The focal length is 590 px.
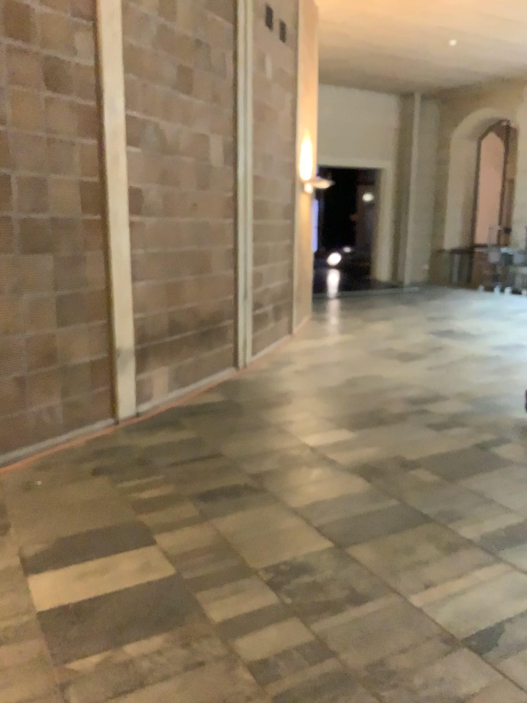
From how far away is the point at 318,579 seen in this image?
8.51 feet

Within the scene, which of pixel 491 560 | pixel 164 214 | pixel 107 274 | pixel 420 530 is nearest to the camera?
pixel 491 560

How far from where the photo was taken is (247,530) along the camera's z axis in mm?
3021

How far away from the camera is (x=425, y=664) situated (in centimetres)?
210

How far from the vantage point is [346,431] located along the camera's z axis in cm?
447

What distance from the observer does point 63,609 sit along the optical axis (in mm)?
2383

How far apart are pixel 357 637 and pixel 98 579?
113cm

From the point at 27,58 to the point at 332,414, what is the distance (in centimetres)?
329

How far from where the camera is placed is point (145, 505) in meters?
3.27

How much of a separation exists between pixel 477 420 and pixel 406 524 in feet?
6.32

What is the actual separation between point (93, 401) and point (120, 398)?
29 cm

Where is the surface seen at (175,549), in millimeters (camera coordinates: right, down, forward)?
(-425, 953, 2832)

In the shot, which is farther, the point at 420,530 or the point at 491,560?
the point at 420,530

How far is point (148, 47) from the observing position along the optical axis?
448cm

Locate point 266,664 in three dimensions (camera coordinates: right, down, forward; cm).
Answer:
(1, 111, 208)

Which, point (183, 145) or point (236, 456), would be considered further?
point (183, 145)

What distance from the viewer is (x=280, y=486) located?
3.54 metres

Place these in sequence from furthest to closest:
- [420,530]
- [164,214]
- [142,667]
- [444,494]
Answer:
[164,214]
[444,494]
[420,530]
[142,667]

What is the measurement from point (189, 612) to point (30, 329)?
2.25m

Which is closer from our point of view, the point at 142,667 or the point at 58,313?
the point at 142,667

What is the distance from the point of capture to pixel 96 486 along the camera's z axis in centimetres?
350

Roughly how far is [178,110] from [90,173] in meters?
1.12

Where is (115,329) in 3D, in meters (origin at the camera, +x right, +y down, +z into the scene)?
(-1.13, -0.15, 4.49)
